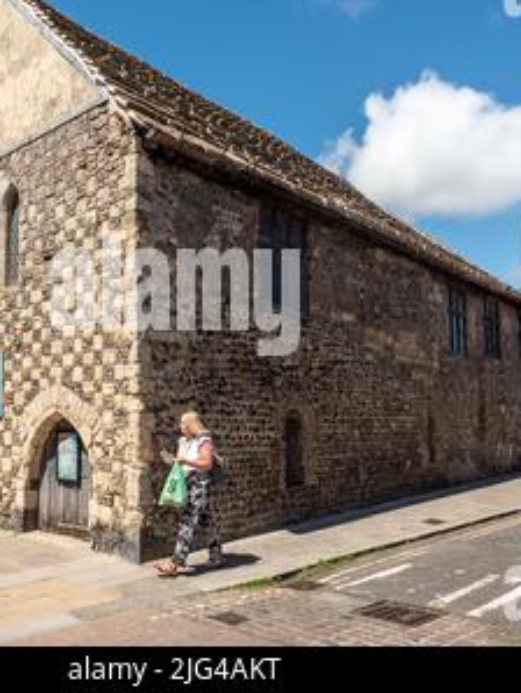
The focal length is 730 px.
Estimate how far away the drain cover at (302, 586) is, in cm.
754.5
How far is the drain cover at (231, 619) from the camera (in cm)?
631.4
